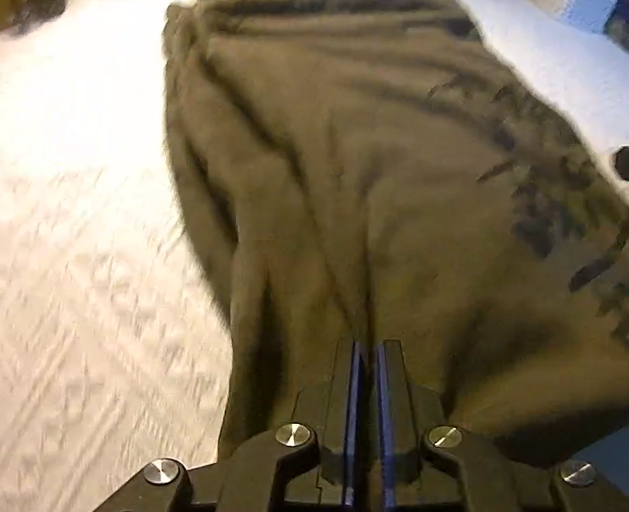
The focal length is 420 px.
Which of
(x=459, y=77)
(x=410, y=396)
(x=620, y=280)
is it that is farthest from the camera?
(x=459, y=77)

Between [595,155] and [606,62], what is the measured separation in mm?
232

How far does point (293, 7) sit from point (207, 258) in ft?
0.67

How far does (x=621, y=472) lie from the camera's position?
0.13m

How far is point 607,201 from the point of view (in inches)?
8.29

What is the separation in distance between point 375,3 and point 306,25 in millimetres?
67

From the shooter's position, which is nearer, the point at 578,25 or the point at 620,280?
the point at 620,280

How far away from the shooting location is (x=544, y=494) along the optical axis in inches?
2.41

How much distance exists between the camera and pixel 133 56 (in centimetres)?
24.2

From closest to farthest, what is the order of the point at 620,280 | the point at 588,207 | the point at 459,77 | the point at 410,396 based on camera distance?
the point at 410,396 → the point at 620,280 → the point at 588,207 → the point at 459,77

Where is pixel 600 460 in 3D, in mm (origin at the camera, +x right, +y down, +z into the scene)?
(120, 90, 135)

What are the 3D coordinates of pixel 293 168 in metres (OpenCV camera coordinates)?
(-0.009, -0.038, 0.181)

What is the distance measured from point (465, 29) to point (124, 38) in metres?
0.27

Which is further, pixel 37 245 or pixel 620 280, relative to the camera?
pixel 620 280

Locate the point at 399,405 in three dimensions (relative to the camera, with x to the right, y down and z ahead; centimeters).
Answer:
(1.8, 3.4, 8.9)

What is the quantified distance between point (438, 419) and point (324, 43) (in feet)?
0.78

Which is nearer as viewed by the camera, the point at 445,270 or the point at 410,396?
the point at 410,396

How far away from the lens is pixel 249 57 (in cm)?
22.0

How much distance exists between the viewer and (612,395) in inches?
5.19

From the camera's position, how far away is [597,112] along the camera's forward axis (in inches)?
11.52

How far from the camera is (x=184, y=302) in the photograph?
0.512ft

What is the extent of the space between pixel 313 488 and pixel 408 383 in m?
0.04

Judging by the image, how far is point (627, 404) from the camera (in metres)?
0.13
